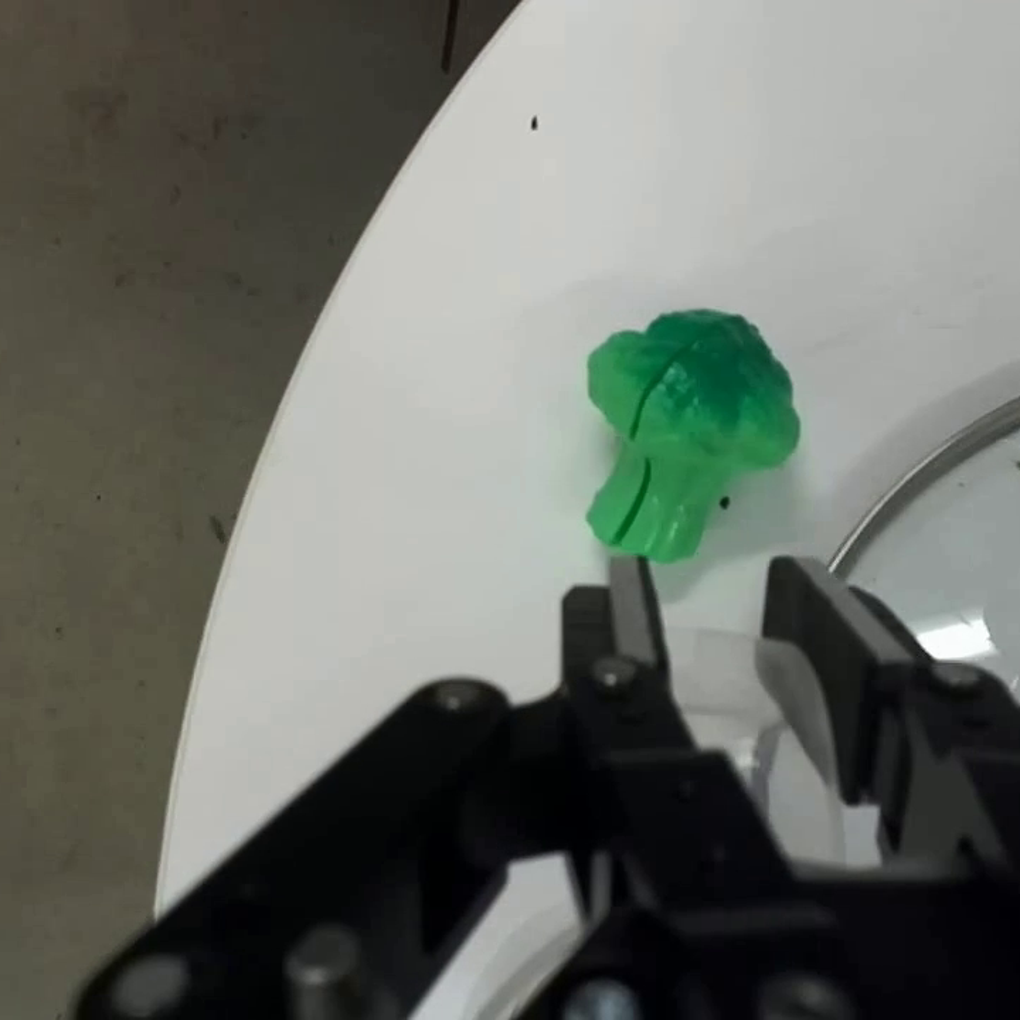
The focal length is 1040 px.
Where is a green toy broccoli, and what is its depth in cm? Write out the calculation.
Location: (696, 404)
Edge pixels: (693, 309), (693, 556)
Size in the image = 556 - 309 = 247 px
Physical size ≈ 5.9 cm
Depth = focal length · physical size / size in the image = 1040 · 5.9 / 247 = 24.8 cm
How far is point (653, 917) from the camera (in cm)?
8.7
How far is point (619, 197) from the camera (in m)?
0.311
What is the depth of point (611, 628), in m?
0.144
